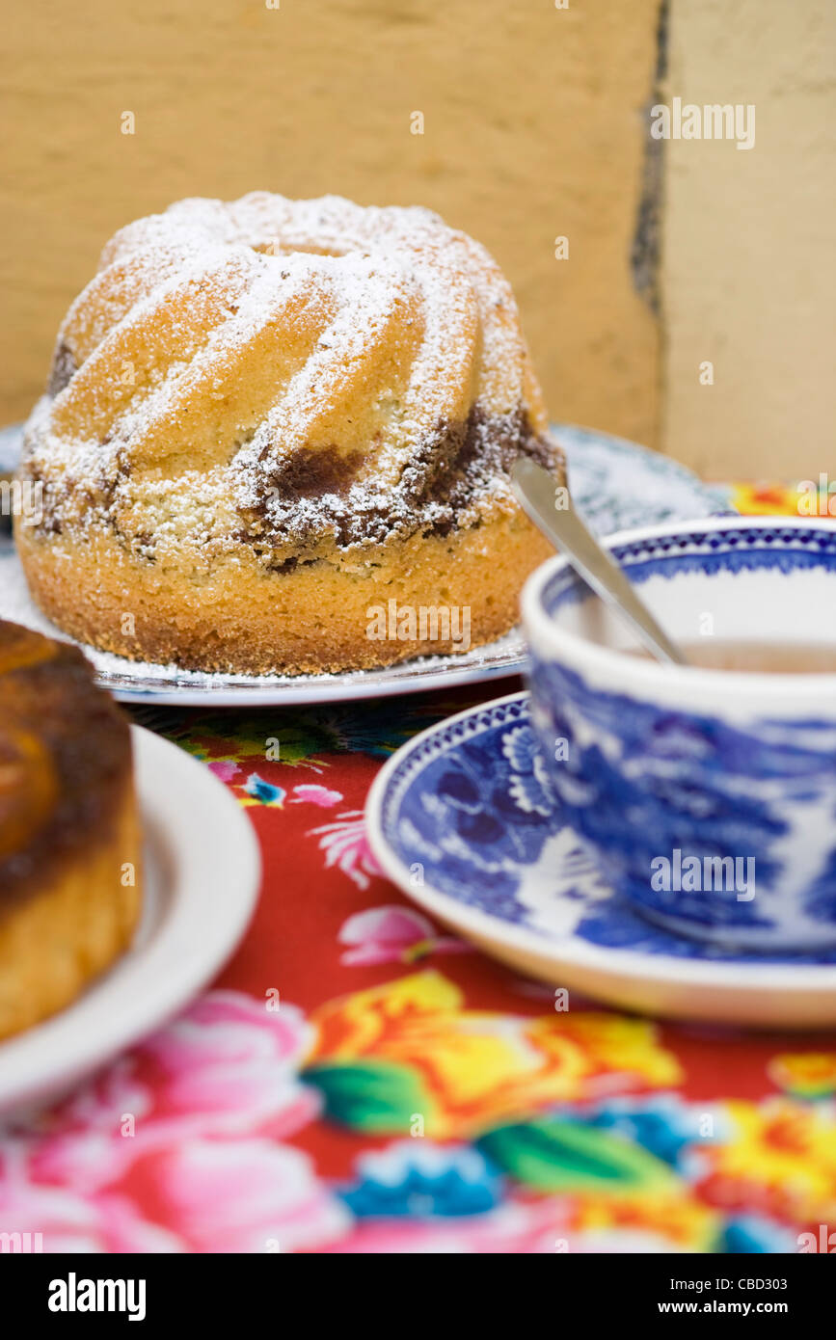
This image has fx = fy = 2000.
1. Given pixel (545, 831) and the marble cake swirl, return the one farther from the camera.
the marble cake swirl
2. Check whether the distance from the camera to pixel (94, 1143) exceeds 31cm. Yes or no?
yes
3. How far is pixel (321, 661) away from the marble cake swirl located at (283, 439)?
8.3cm
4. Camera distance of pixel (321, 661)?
73.4cm
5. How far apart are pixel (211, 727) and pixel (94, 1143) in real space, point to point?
25.1cm
